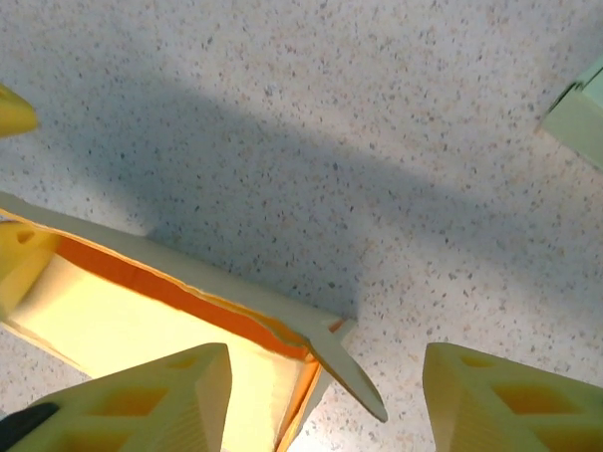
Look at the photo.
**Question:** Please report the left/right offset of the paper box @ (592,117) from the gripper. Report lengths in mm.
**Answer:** 137 right

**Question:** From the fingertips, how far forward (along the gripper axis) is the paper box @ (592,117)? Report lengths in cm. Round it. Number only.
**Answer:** 13

